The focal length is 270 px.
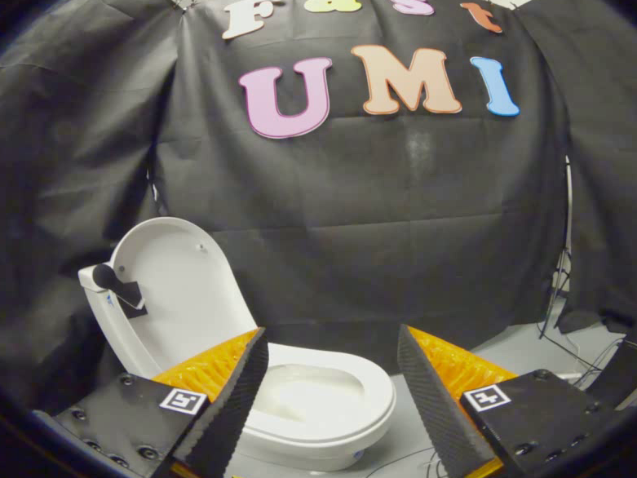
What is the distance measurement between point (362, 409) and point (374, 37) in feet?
3.775

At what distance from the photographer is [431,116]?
0.696 m

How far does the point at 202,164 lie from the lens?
80.1 cm

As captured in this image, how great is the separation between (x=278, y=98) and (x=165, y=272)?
0.662 metres

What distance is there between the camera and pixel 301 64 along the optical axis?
683 millimetres

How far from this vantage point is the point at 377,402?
1.194 ft

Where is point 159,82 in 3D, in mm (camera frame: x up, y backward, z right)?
(627, -667, -589)

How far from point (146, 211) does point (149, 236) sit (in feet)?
1.225

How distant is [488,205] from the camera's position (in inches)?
28.74

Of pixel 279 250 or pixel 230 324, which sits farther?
pixel 279 250

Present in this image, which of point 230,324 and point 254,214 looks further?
point 254,214

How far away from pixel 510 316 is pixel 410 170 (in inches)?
30.77

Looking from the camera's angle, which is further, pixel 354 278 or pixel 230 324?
pixel 354 278

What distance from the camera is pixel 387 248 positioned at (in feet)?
2.576

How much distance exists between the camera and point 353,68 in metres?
0.673

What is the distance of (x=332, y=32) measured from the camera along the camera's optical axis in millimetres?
650

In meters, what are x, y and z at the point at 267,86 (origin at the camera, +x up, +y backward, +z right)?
(0.565, -0.724, -0.176)

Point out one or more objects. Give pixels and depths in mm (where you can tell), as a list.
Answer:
- black cloth wall [381, 211]: 770 mm
- white toilet [307, 408]: 493 mm
- small black fitting [118, 287]: 372 mm
- pale grey floor [528, 355]: 701 mm
- black box [629, 363]
- toilet lid [178, 292]: 528 mm
